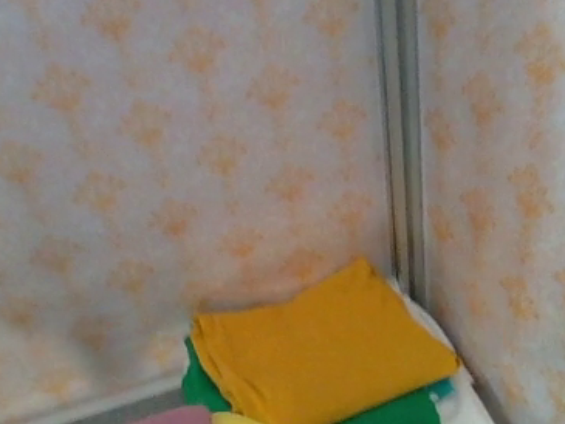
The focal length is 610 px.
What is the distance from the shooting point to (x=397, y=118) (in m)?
0.697

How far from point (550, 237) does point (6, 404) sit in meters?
0.666

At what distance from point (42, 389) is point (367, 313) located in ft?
1.409

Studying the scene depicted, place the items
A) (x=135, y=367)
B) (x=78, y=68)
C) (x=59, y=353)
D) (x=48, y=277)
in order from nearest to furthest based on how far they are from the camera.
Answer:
1. (x=78, y=68)
2. (x=48, y=277)
3. (x=59, y=353)
4. (x=135, y=367)

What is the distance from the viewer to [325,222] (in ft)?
2.521

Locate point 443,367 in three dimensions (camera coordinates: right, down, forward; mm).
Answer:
(173, 169, 678)

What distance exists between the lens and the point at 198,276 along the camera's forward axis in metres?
0.749

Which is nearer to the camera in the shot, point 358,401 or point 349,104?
point 358,401

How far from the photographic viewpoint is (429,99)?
656 mm

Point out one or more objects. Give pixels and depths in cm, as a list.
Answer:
- orange t-shirt (322,350): 70.1 cm
- white t-shirt (472,413): 68.5 cm

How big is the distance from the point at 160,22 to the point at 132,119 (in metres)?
0.105

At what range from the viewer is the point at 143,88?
0.611m

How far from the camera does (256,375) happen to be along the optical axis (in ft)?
2.211

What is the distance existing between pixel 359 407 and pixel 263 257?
0.708ft

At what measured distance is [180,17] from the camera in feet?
1.926

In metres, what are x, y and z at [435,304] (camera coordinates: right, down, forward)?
(0.196, 0.120, 0.811)

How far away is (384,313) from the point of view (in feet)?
2.436

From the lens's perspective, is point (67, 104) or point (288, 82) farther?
point (288, 82)
